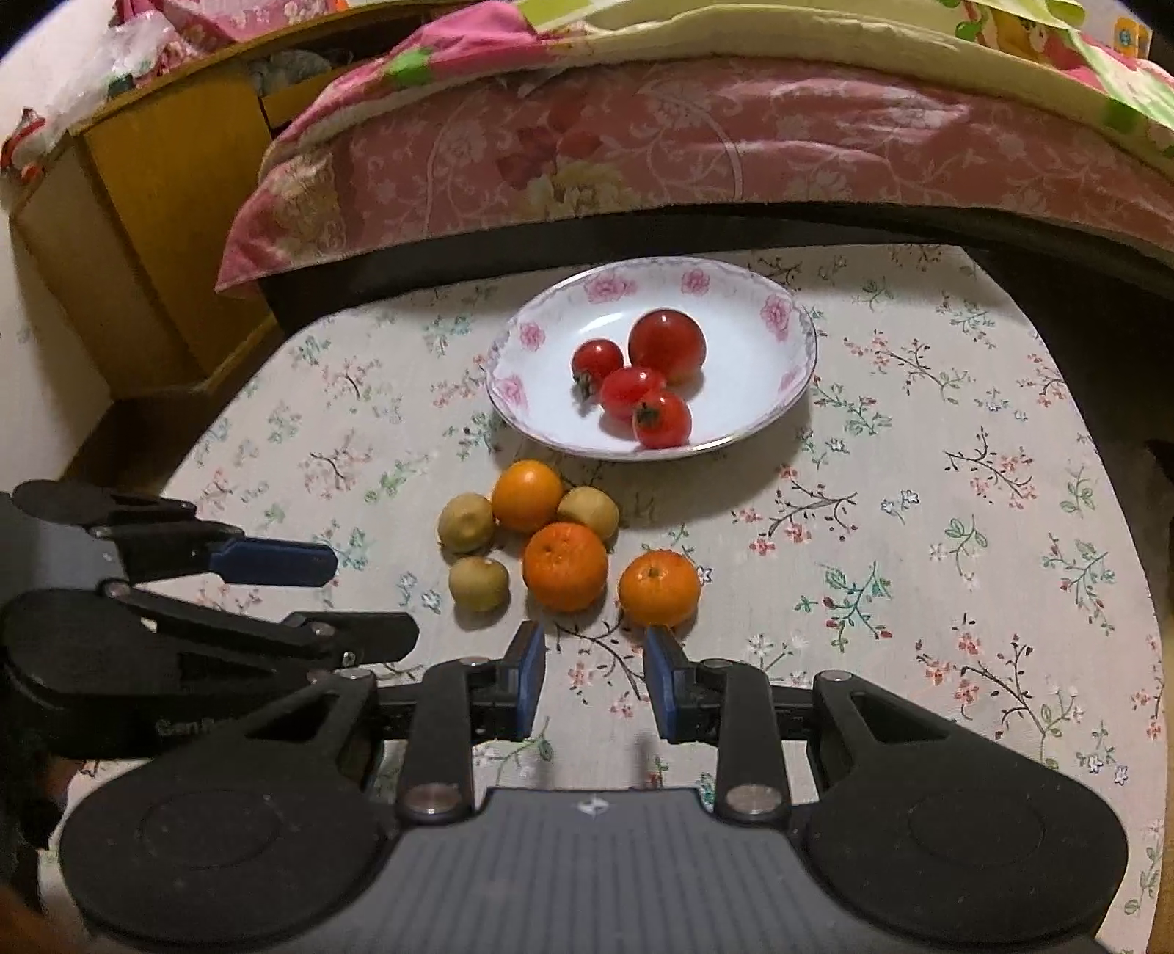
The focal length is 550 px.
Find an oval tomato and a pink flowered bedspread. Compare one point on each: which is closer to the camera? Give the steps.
Oval tomato: pixel (666, 339), depth ≈ 27.6 cm
Pink flowered bedspread: pixel (499, 150), depth ≈ 33.9 cm
Compare the depths: 27.6 < 33.9
Answer: oval tomato
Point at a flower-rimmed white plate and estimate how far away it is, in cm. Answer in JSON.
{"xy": [760, 343], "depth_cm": 30.2}
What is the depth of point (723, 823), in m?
0.05
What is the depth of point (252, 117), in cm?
62.3
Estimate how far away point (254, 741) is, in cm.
6.0
